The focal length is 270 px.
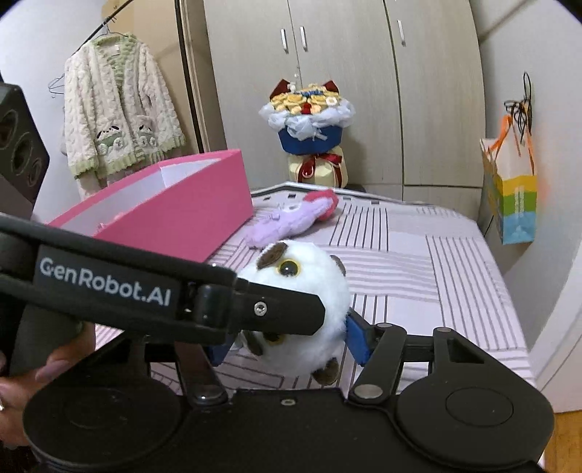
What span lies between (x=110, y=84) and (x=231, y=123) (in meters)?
0.572

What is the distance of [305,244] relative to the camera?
129mm

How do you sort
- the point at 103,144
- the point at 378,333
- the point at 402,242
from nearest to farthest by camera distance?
the point at 378,333
the point at 402,242
the point at 103,144

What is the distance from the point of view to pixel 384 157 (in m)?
0.926

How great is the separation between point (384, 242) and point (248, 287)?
27.5 centimetres

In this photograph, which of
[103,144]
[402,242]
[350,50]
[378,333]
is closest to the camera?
[378,333]

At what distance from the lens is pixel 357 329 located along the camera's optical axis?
0.364 feet

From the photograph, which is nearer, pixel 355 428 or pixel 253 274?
pixel 355 428

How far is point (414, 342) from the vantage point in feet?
0.286

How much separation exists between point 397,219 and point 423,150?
68.2cm

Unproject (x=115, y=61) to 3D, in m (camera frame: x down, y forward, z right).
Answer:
(-0.819, 0.764, -0.736)

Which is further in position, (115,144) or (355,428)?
(115,144)

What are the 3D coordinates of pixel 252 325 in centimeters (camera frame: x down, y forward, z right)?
(2.6, 9.3, -1.2)

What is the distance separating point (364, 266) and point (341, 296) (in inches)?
7.05

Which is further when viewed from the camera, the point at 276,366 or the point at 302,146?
the point at 302,146

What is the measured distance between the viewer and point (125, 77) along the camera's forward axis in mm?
833

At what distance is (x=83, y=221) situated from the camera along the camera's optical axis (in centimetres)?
33.7

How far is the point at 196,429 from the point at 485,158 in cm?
82.3

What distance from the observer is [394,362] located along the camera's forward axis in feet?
0.228

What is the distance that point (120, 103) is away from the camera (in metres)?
0.846

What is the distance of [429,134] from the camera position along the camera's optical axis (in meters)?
0.829

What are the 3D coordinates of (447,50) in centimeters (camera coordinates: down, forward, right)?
(-71.9, 63.4, 57.1)

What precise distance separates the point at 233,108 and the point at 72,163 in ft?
2.239
